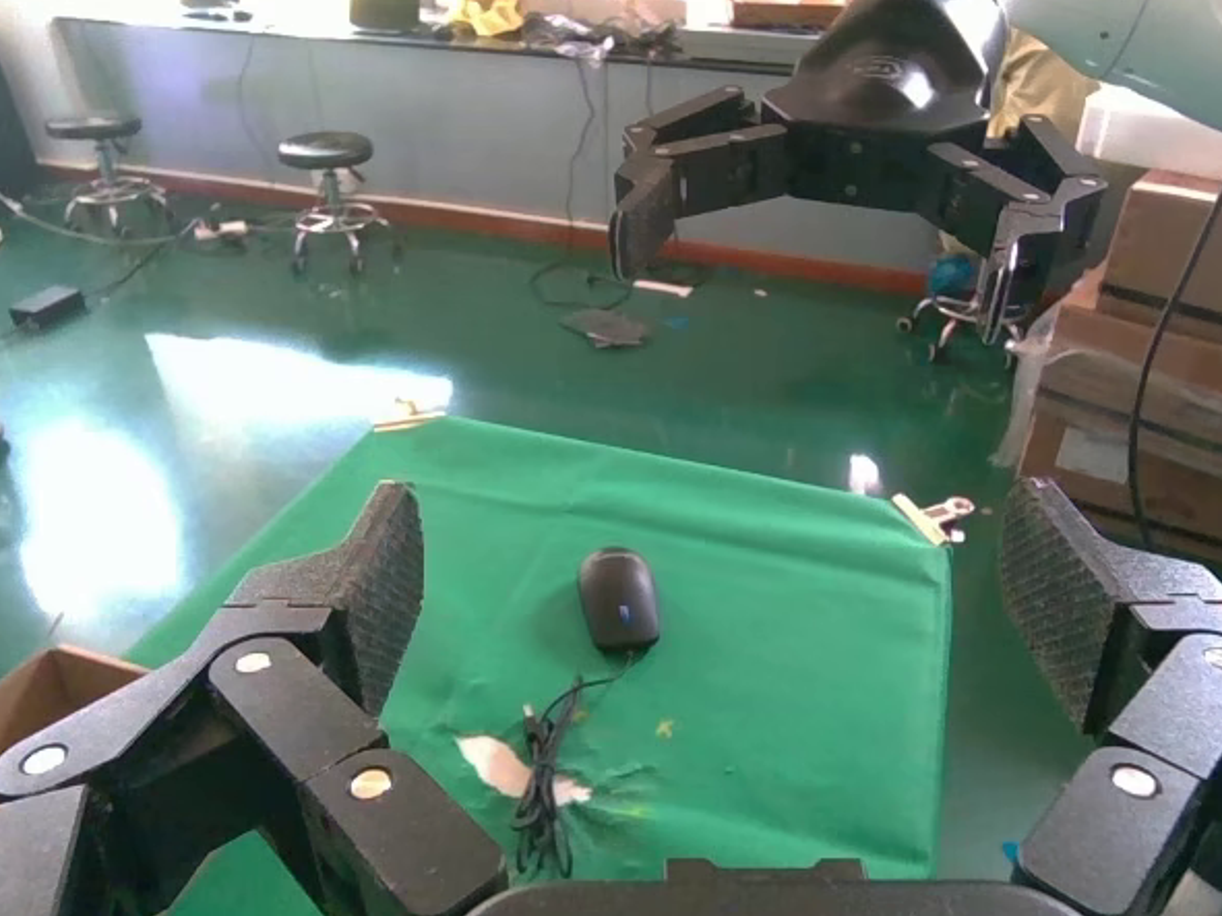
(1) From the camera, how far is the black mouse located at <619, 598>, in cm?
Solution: 71.1
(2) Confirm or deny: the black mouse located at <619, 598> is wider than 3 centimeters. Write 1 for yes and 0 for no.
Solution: 1
